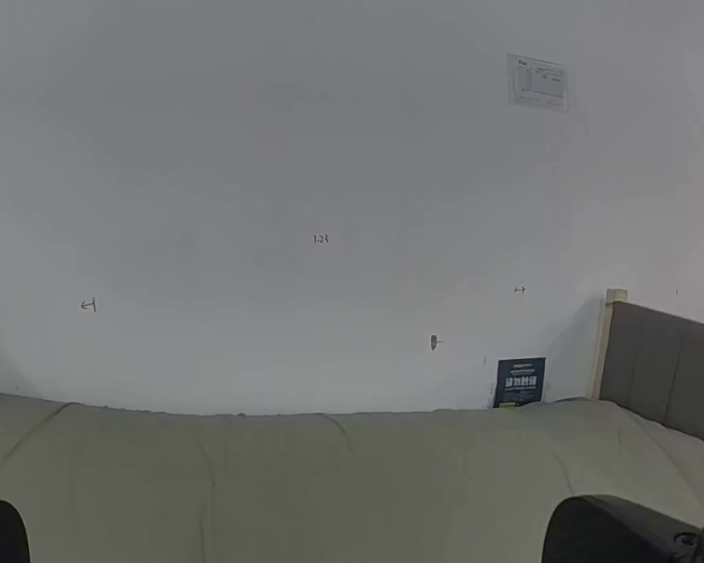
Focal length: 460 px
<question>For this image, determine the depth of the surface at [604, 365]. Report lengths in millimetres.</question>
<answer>1310 mm</answer>
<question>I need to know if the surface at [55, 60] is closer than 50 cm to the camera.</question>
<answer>no</answer>
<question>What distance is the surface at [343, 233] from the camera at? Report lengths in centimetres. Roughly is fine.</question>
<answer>121 cm</answer>
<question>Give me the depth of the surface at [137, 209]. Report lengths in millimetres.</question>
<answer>1105 mm</answer>
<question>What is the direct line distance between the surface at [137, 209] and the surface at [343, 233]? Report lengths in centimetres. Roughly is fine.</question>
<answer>56 cm</answer>
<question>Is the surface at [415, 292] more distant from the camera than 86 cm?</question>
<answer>yes</answer>
